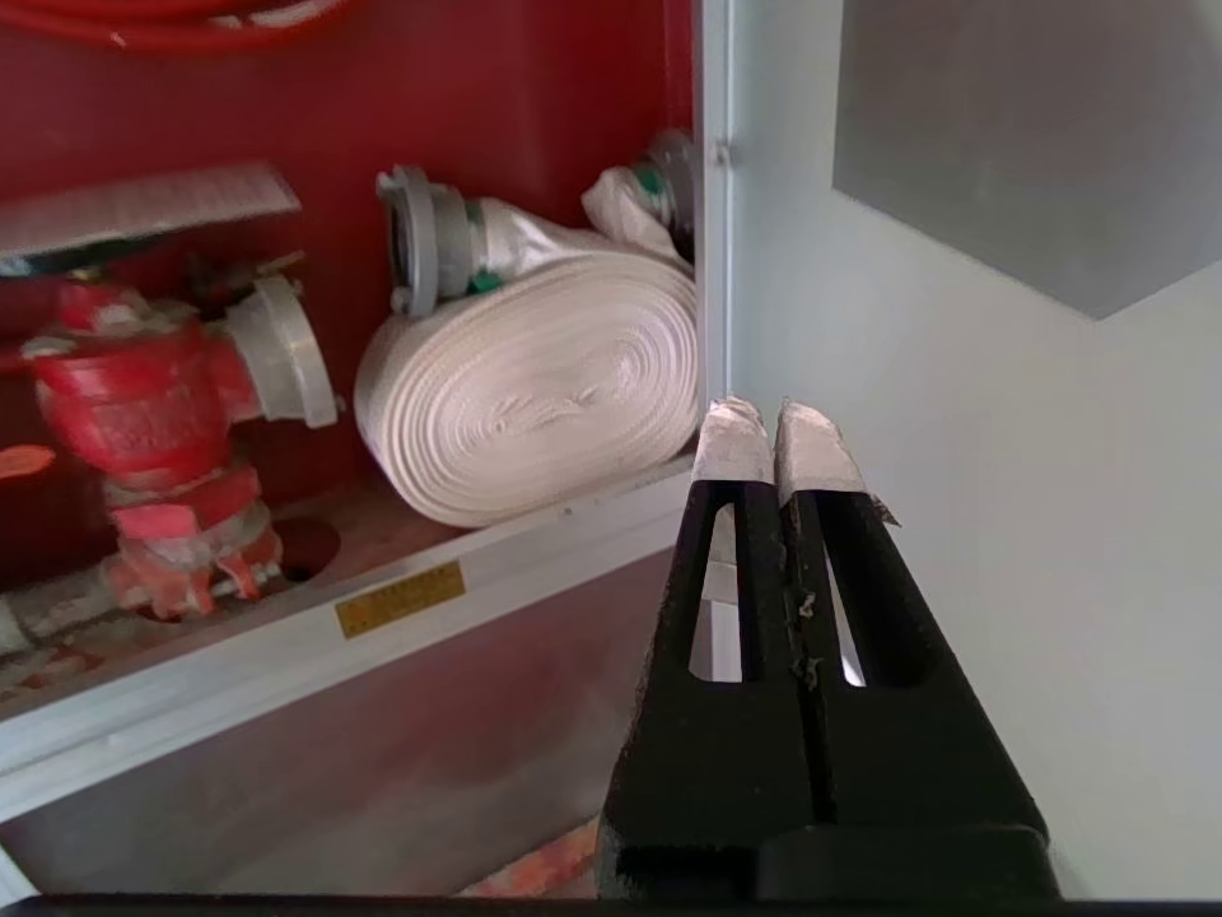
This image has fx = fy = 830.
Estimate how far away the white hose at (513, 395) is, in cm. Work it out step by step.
True size ≈ 26.5 cm
Opposite edges: (369, 446), (695, 332)
Size in the image = √((695 - 369)² + (446 - 332)²) = 345 px
Depth = focal length × true size / size in the image = 830 × 26.5 / 345 = 63.8 cm
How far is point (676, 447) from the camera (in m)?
0.731
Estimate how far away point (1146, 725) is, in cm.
34.9
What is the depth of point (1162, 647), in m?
0.328
